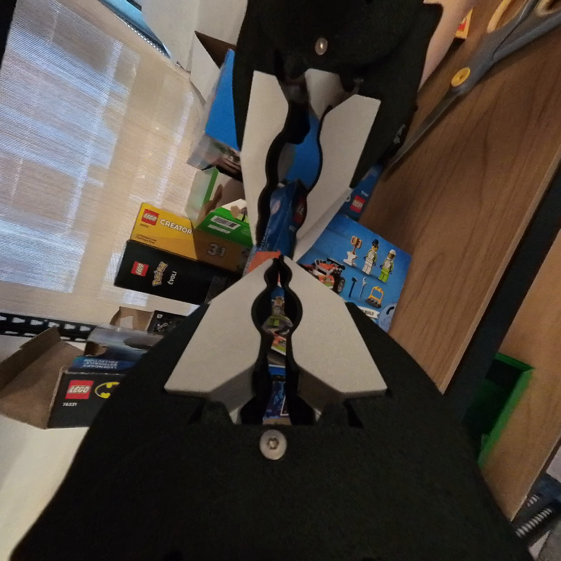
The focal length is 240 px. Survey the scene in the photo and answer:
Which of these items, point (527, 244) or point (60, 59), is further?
point (60, 59)

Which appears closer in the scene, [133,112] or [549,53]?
[549,53]

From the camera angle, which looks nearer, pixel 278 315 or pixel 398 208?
pixel 278 315

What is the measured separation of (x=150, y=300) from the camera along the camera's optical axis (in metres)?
0.656

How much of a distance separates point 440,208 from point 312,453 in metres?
0.267

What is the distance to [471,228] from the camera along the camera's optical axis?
0.208 metres

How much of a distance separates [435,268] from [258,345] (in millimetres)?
217

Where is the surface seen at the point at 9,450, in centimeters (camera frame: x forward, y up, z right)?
(58.9, -42.4, -67.8)

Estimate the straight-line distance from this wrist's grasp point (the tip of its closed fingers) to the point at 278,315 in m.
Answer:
0.046

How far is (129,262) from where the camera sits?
1.182ft

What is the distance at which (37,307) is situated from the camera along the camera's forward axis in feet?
1.780

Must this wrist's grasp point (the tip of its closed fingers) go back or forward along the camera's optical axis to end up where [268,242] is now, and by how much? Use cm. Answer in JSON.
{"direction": "forward", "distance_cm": 2.8}

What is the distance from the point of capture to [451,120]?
25.2 cm

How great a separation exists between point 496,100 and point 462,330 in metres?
0.217

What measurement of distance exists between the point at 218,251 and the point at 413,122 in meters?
0.339

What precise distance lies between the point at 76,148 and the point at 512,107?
0.743 m

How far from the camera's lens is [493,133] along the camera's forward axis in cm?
21.5

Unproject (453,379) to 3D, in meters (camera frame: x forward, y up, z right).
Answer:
(0.199, -0.083, 0.146)

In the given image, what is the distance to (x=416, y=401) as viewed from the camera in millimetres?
61

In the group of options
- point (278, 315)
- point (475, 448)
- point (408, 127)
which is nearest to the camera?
point (278, 315)

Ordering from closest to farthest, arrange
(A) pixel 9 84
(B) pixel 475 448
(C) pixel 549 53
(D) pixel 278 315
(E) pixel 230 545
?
(E) pixel 230 545 < (D) pixel 278 315 < (C) pixel 549 53 < (A) pixel 9 84 < (B) pixel 475 448

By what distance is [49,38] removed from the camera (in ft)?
1.522

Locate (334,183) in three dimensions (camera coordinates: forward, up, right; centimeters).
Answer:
(13.3, 5.5, 3.1)

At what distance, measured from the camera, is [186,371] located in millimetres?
69

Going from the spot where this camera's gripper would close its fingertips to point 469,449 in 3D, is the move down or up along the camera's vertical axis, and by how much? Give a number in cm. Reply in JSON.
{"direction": "down", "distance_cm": 5.2}

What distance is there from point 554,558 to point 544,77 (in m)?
1.448

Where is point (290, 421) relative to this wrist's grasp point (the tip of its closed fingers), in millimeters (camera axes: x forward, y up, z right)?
(107, -170, 11)
